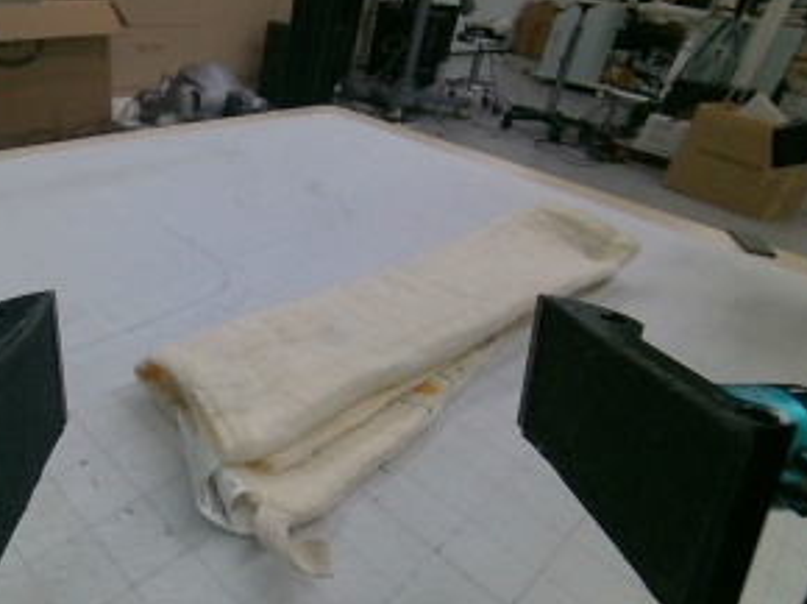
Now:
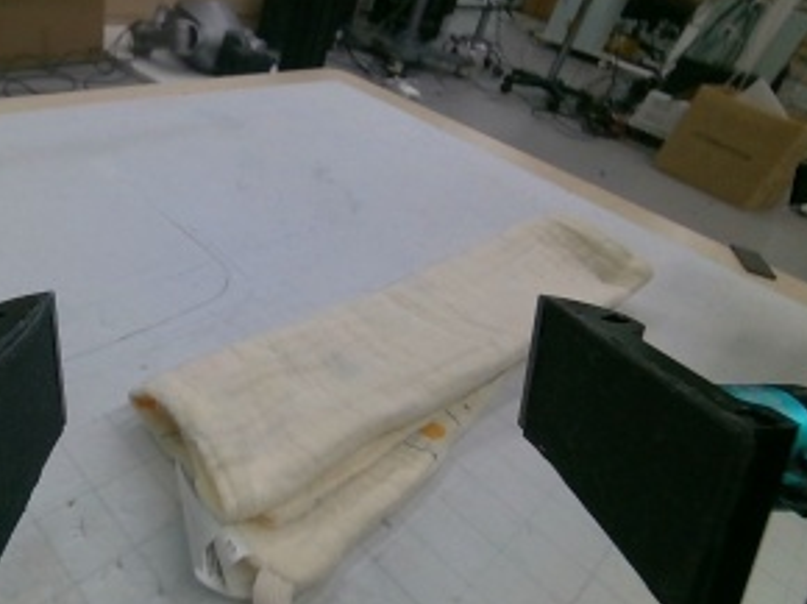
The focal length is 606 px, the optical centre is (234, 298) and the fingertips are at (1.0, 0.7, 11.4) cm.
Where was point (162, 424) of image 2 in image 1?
[166, 392]
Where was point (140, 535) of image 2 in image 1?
[148, 487]
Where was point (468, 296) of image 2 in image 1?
[456, 274]
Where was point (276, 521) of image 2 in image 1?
[275, 467]
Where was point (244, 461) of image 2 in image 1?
[242, 412]
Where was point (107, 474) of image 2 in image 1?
[116, 439]
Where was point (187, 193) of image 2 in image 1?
[188, 211]
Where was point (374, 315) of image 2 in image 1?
[365, 293]
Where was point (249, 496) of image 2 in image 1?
[247, 440]
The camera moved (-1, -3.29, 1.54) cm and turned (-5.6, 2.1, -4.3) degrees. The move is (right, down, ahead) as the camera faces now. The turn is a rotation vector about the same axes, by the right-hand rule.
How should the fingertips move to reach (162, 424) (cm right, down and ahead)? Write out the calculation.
Match in image 1: (166, 392)
Lens distortion: small
Without the rotation = (166, 392) rotated by (5.6, -2.1, 4.3) degrees = (140, 326)
Parallax in y = 326 - 424 = -98 px
Pixels from centre = 326 - 298 = 28 px
Depth = (focal length * move down - pixels from centre * move ahead) / parallax = (606 * (-3.29) - 28 * 1.54) / (-98) = (-1993.74 - 43.12) / (-98) = -2036.86 / (-98) = 20.8 cm
Right of the camera = (x - centre x) * depth / focal length = (162 - 234) * 20.8 / 606 = -2.5 cm
Down from the camera = (y - centre y) * depth / focal length = (424 - 298) * 20.8 / 606 = 4.3 cm
From the fingertips = (right, down, depth) - fingertips = (-2.5, 4.3, 20.8) - (1.0, 0.7, 11.4) = (-3.5, 3.6, 9.4) cm
Is that point where the fingertips would close? no
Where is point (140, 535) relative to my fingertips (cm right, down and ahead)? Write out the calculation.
Match in image 1: (148, 487)
Lens distortion: small
Without the rotation = (148, 487) rotated by (5.6, -2.1, 4.3) degrees = (116, 417)
Parallax in y = 417 - 535 = -118 px
Pixels from centre = 417 - 298 = 119 px
Depth = (focal length * move down - pixels from centre * move ahead) / parallax = (606 * (-3.29) - 119 * 1.54) / (-118) = (-1993.74 - 183.26) / (-118) = -2177 / (-118) = 18.4 cm
Right of the camera = (x - centre x) * depth / focal length = (140 - 234) * 18.4 / 606 = -2.9 cm
Down from the camera = (y - centre y) * depth / focal length = (535 - 298) * 18.4 / 606 = 7.2 cm
From the fingertips = (right, down, depth) - fingertips = (-2.9, 7.2, 18.4) - (1.0, 0.7, 11.4) = (-3.9, 6.5, 7.0) cm
Is that point where the fingertips would close? no
